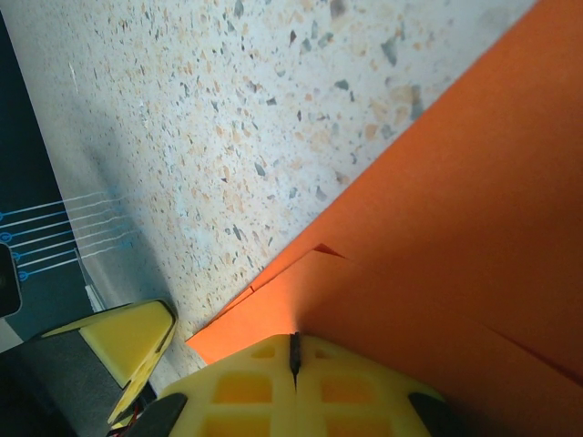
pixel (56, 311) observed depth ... 24.9 inches
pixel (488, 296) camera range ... 2.0 inches
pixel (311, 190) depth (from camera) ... 2.9 inches
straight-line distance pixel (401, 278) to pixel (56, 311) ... 29.0 inches
